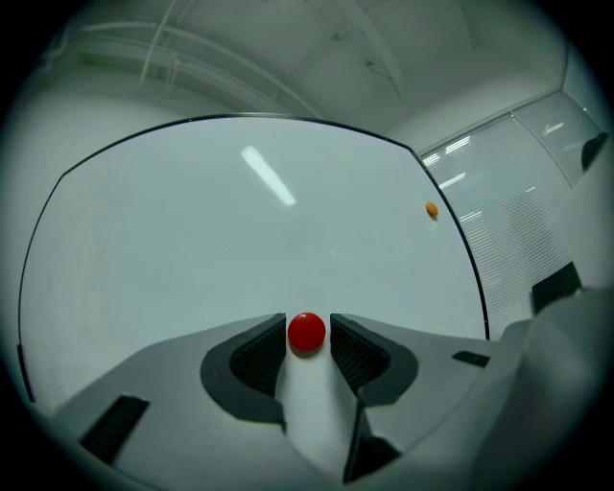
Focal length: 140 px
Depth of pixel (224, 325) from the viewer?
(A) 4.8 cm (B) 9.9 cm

(B)

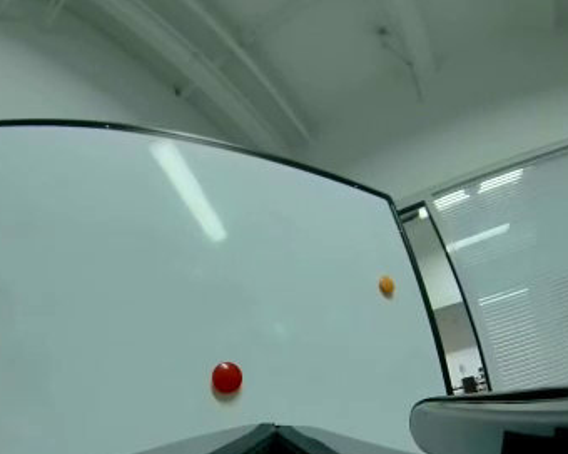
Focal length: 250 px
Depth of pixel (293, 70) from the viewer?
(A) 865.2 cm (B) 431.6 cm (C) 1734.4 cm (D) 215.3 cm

(D)

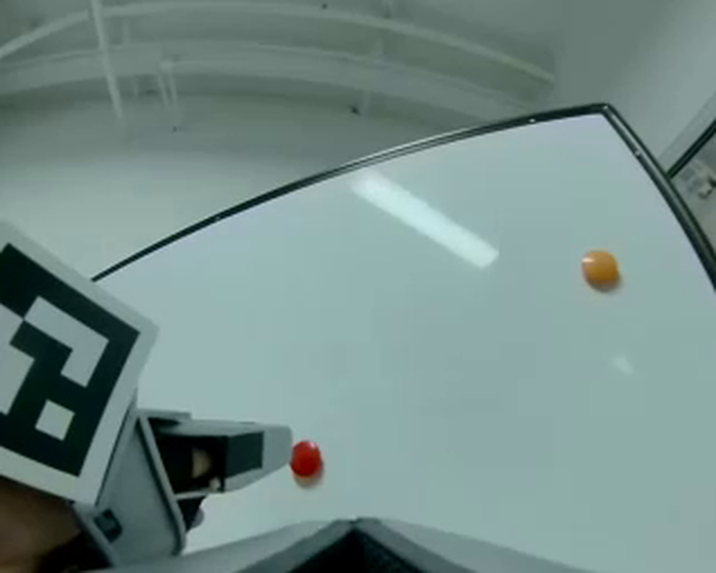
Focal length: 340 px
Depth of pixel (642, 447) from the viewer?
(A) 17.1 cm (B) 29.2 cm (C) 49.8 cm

(A)

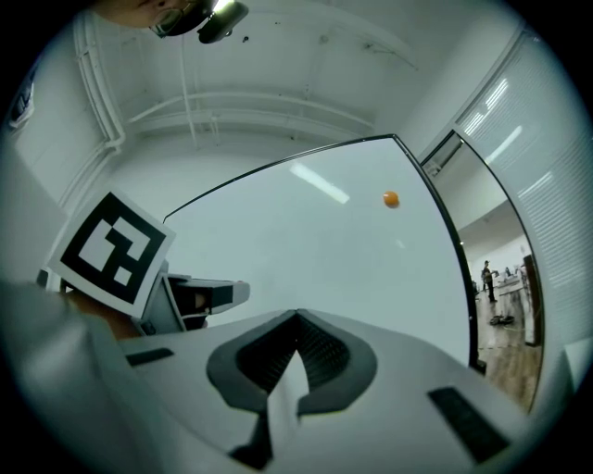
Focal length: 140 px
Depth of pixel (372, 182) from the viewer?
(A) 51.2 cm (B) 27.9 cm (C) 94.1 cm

(B)

